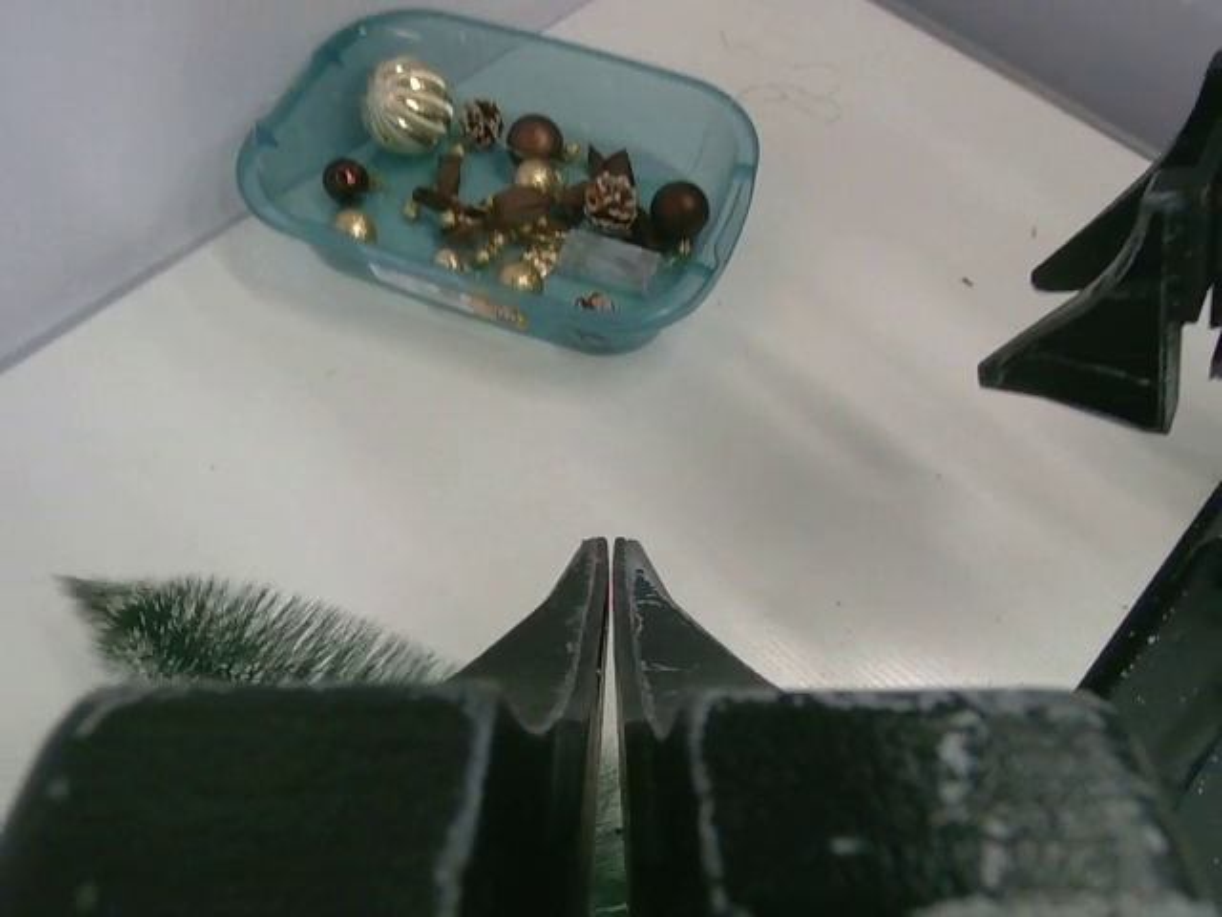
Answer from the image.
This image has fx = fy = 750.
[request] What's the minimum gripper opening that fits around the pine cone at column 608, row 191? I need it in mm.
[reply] Looks like 41 mm.
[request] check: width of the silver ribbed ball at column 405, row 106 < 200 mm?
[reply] yes
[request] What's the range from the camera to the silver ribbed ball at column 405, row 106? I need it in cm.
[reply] 60.8 cm or so.
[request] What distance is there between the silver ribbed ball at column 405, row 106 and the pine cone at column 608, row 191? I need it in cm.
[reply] Just about 18.4 cm.
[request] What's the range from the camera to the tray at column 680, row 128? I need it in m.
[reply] 0.604 m, roughly.
